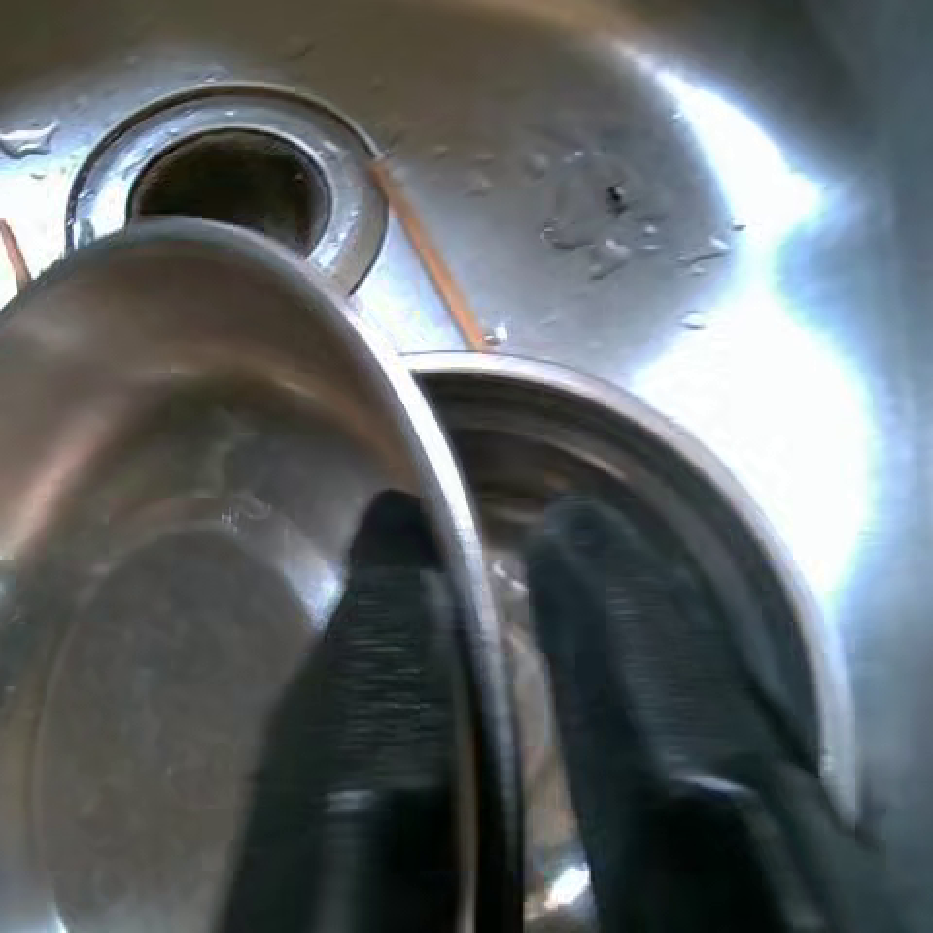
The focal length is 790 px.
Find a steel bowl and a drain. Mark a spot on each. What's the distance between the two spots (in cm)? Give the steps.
Steel bowl: at (94, 578), depth ≈ 17.2 cm
Drain: at (261, 160), depth ≈ 28.5 cm
Gap across the image ≈ 13.4 cm
Depth gap = 28.5 - 17.2 = 11.3 cm
Distance = √(gap across the image² + depth gap²) = √(13.4² + 11.3²) = 17.5 cm
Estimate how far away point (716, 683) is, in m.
0.065
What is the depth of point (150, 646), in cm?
16.1
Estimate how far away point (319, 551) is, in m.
0.142
